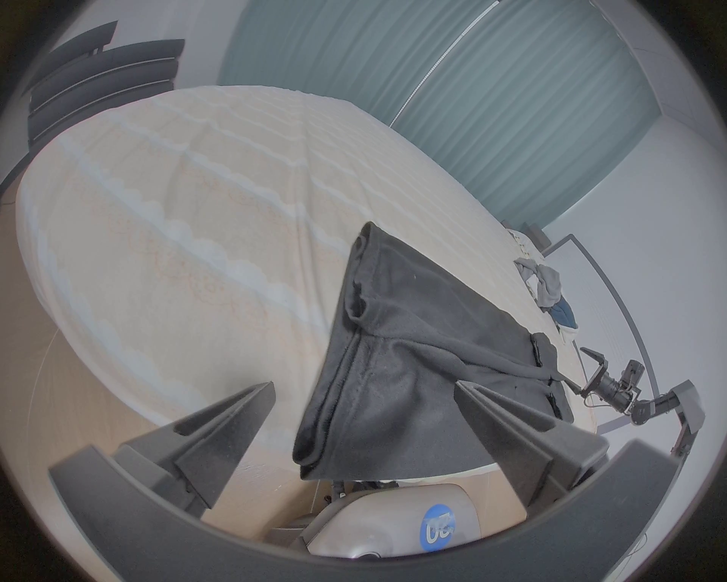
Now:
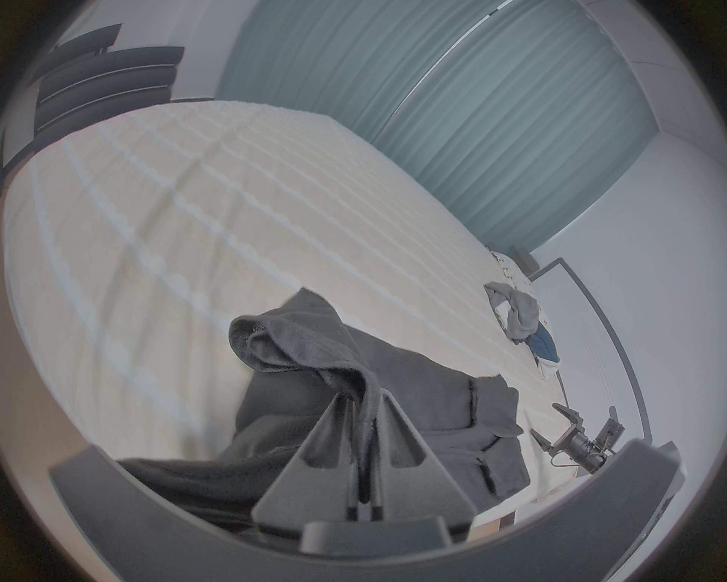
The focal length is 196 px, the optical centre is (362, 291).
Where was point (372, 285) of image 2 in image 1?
[466, 262]
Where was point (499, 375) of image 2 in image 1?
[544, 333]
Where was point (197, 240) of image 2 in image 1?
[360, 223]
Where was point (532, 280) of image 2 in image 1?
[545, 255]
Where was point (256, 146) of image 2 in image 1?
[333, 134]
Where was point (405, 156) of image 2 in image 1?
[422, 139]
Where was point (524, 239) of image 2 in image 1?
[535, 216]
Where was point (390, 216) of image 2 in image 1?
[445, 202]
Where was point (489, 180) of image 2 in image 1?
[502, 160]
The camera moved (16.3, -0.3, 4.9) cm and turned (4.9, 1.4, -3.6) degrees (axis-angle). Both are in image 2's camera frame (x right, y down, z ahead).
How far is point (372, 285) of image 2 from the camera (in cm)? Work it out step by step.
Same point in image 1: (466, 262)
Lens distortion: too large to triangulate
Depth ≈ 27.8 cm
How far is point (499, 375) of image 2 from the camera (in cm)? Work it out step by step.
Same point in image 1: (544, 333)
Lens distortion: too large to triangulate
Depth ≈ 33.5 cm
